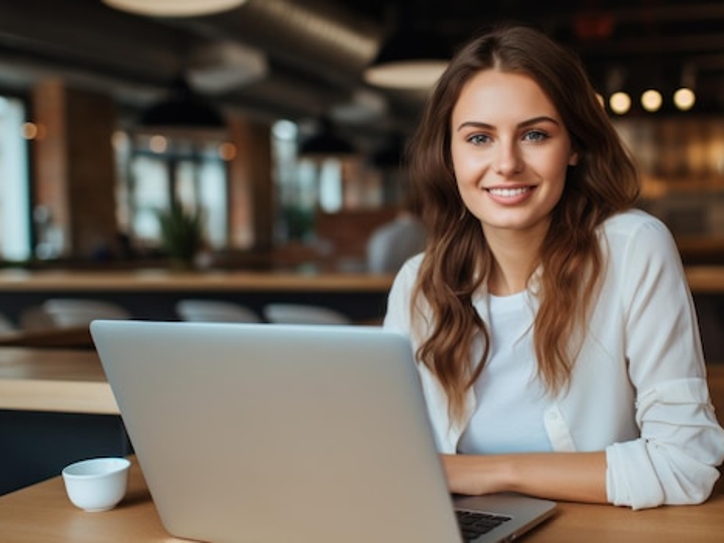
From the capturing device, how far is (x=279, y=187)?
1688cm

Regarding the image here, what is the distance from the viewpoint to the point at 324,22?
709 centimetres

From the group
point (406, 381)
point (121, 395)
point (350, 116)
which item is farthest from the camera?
point (350, 116)

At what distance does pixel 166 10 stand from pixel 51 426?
2223 mm

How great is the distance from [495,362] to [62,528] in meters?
0.71

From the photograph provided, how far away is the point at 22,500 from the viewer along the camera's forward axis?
148 cm

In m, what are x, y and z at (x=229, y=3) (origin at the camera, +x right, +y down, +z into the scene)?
(-0.50, -1.02, 3.75)

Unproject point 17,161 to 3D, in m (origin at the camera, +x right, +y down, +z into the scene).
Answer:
(-3.83, -1.22, 11.11)

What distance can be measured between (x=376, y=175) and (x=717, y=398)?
726 inches

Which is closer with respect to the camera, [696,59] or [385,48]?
[385,48]

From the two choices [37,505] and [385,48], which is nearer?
[37,505]

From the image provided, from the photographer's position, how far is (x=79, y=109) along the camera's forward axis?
1102 centimetres

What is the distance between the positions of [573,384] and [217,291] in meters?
5.33

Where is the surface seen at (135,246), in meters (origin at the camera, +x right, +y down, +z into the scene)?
(-2.71, -0.30, 11.88)

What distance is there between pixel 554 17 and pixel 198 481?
8.57 meters

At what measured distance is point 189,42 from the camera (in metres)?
8.59

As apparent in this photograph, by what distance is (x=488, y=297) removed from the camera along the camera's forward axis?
168cm

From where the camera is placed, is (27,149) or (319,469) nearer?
(319,469)

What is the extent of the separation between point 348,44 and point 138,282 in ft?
8.25

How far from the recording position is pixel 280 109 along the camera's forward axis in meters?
12.2

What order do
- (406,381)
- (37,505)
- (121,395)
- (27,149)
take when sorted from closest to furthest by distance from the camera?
(406,381) → (121,395) → (37,505) → (27,149)

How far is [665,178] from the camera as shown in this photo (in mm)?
14526

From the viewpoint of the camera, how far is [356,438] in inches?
40.5
